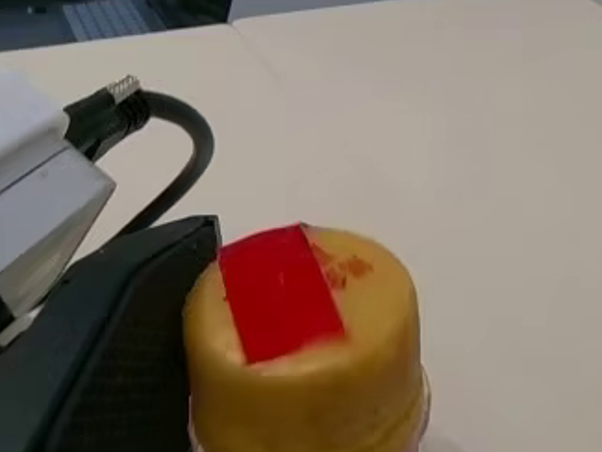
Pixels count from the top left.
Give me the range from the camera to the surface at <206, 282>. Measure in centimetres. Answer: 8.5cm.
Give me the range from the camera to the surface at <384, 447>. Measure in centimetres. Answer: 8.7cm.
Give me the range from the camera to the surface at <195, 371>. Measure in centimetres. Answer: 8.2cm.
